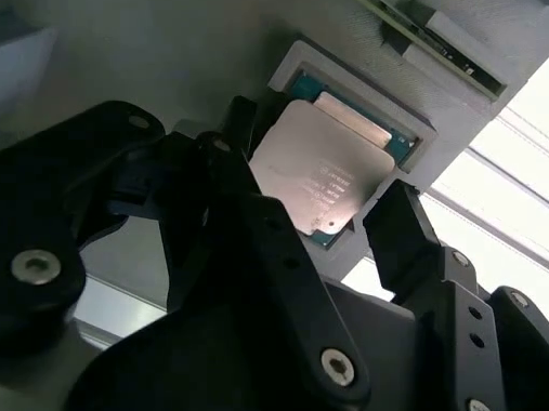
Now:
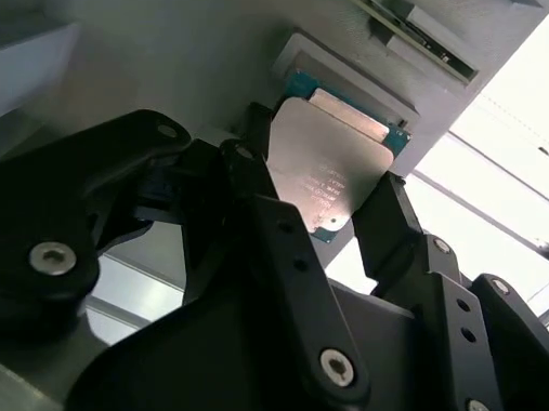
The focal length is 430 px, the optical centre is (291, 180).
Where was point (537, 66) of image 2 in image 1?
out of view
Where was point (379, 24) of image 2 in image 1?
[394, 31]
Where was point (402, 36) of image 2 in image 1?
[420, 44]
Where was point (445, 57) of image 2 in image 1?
[469, 69]
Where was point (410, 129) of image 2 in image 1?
[426, 146]
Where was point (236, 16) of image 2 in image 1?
[231, 21]
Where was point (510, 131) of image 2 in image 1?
[535, 147]
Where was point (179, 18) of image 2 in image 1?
[166, 23]
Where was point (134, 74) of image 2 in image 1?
[118, 84]
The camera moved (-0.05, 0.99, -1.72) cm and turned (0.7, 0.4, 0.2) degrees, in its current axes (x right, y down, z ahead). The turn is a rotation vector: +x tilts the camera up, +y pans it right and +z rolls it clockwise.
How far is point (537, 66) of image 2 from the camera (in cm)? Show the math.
In image 1: out of view, so can't triangulate
Depth ≈ 17.1 cm
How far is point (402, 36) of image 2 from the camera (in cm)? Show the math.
In image 1: (420, 44)
Lens distortion: small
Without the rotation = (420, 44) rotated by (-0.7, -0.4, -0.2) degrees = (416, 50)
Parallax in x = 416 − 402 = 14 px
Pixels from centre = 416 − 291 = 125 px
Depth = (focal length × move right − pixels from centre × move ahead) / parallax = (430 × (-0.05) − 125 × (-1.72)) / 14 = (-21.5 − (-215)) / 14 = 193.5 / 14 = 13.8 cm
